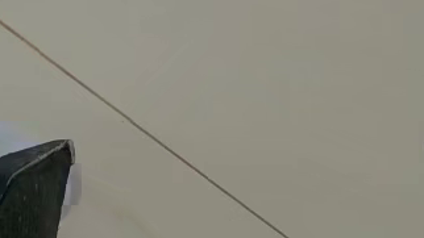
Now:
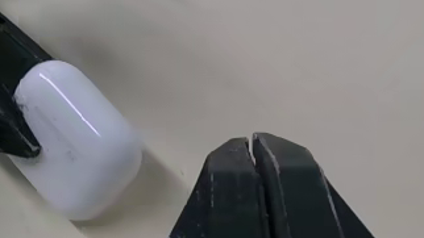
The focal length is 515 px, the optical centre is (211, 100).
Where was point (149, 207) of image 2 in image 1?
out of view
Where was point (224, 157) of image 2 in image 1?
on the gripper
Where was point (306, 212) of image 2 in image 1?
on the gripper
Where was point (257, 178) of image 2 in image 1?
on the gripper
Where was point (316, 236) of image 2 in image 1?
on the gripper
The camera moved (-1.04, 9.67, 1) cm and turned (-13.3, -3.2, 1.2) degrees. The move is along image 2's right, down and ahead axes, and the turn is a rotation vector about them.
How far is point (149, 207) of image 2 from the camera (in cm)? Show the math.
Same point in image 1: out of view, so can't triangulate
Depth ≈ 19.1 cm
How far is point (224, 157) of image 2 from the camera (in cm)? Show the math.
Same point in image 1: it moves with the camera, so can't triangulate
Depth ≈ 8.4 cm
